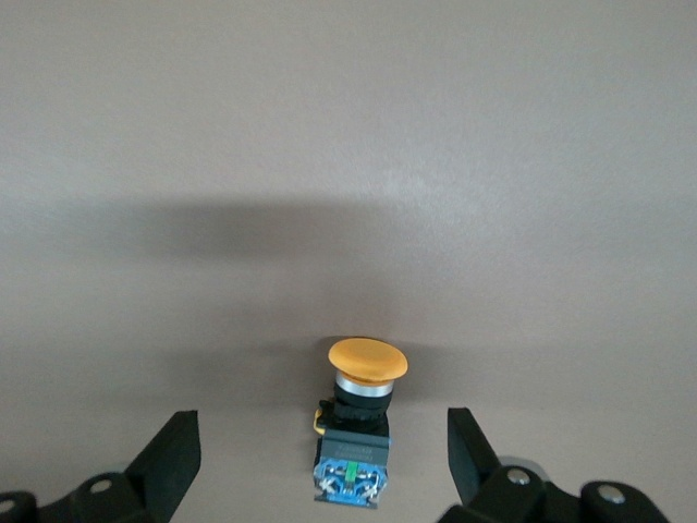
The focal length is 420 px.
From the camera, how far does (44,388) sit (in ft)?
0.718

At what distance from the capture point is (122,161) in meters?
0.204

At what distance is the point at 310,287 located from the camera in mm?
215

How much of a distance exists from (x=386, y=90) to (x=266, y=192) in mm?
76

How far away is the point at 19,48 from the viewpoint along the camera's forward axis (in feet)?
0.641

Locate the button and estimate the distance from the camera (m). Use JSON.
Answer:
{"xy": [358, 427], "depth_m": 0.199}

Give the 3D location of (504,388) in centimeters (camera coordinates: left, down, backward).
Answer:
(-8.3, 6.7, -22.6)

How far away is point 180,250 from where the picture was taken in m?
0.211

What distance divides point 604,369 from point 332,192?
17.4 centimetres

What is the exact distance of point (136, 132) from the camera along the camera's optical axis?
7.95 inches

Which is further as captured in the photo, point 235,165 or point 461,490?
point 235,165

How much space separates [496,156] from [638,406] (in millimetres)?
159

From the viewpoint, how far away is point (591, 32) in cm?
20.1

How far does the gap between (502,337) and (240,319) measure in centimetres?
13.7

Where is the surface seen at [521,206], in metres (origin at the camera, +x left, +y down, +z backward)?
(-0.086, -0.029, -0.212)

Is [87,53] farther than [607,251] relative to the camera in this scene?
No

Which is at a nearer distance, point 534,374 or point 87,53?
point 87,53

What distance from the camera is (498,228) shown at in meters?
0.214
